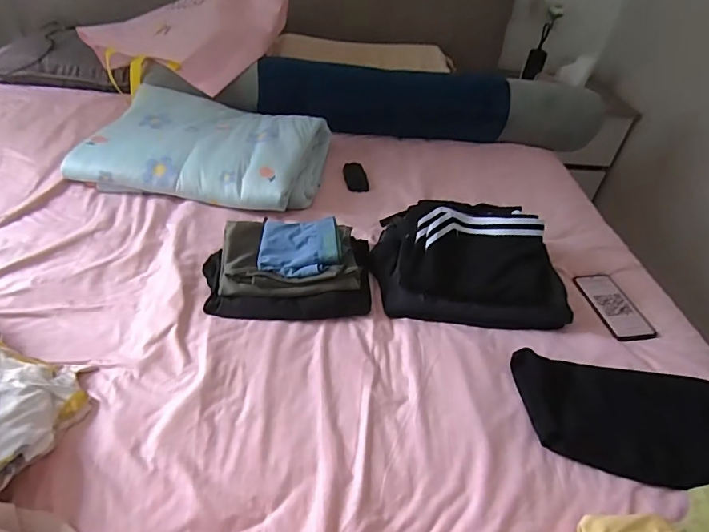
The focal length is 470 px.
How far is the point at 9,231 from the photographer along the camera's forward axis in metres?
0.881

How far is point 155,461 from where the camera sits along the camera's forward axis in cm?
56.8

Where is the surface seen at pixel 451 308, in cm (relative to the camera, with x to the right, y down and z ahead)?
(16.7, 7.3, 82.3)

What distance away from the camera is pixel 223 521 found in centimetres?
53.7

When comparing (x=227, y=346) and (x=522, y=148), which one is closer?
(x=227, y=346)

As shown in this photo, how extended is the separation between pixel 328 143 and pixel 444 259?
22.11 inches

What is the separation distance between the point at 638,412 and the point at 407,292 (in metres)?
0.376

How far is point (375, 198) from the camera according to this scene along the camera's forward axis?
1123 millimetres

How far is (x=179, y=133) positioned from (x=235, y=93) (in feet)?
0.849

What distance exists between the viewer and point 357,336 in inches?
30.67

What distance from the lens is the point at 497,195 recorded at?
113.5cm

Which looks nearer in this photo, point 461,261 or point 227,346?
point 227,346

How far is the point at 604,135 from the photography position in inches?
76.75

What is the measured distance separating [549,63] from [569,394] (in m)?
1.695

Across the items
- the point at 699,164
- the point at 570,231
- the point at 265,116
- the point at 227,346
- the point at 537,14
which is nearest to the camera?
the point at 227,346

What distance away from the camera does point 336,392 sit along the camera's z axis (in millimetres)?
682

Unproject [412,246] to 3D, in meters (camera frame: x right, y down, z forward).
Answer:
(0.106, -0.036, 0.869)

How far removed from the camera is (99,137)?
105.7 cm

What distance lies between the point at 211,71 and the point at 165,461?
998 mm

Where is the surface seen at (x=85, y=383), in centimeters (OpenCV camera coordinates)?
(-36.9, 16.1, 63.6)

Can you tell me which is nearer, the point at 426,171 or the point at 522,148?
the point at 426,171

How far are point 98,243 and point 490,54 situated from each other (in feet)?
5.481

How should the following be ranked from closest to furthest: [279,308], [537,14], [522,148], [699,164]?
[279,308], [522,148], [699,164], [537,14]
